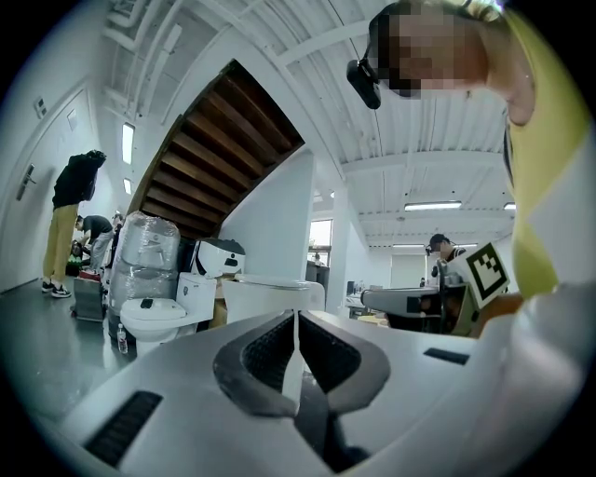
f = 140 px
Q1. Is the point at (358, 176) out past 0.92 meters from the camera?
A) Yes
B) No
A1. A

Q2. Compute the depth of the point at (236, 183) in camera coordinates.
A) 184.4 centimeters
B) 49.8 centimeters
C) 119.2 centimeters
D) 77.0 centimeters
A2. A

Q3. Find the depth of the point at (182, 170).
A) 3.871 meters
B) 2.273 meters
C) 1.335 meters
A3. C

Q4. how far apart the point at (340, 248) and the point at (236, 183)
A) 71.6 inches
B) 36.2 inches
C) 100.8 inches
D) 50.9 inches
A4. A

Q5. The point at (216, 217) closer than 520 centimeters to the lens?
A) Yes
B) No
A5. A

